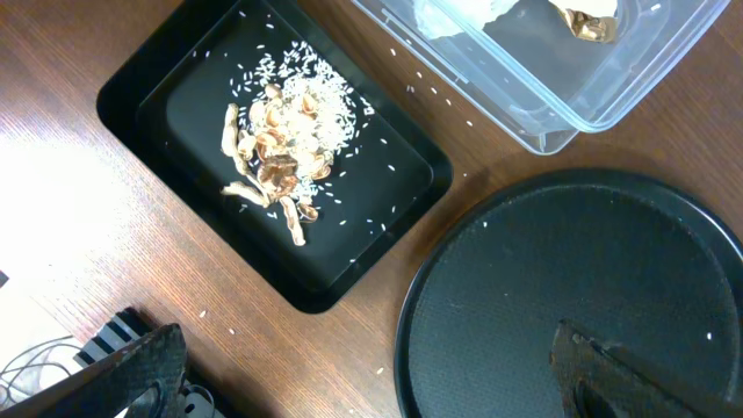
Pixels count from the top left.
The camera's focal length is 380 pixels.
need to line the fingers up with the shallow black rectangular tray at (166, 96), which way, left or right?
left

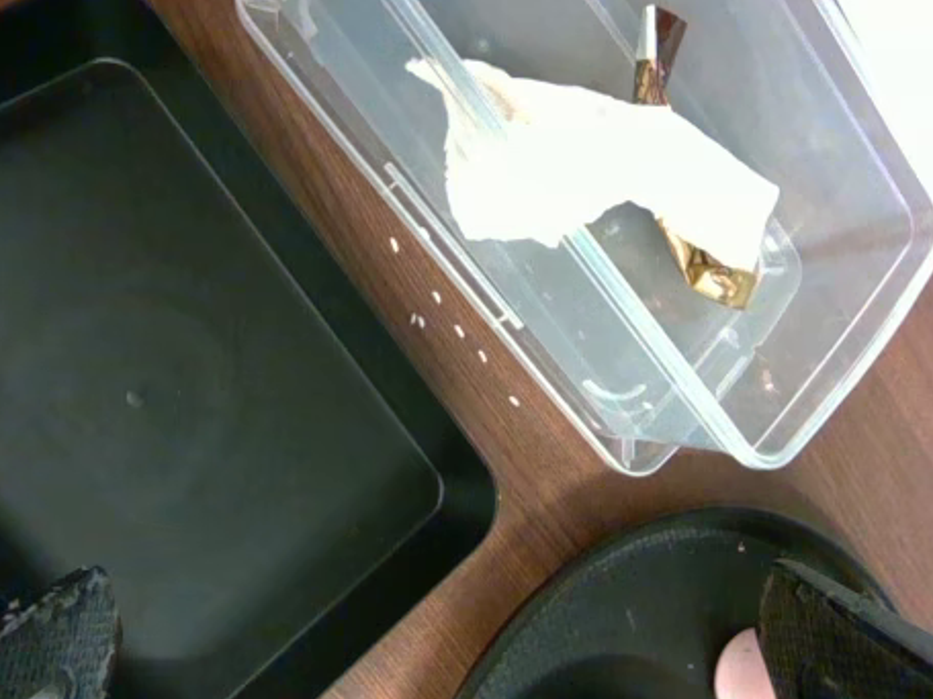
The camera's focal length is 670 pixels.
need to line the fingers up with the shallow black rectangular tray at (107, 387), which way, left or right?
left

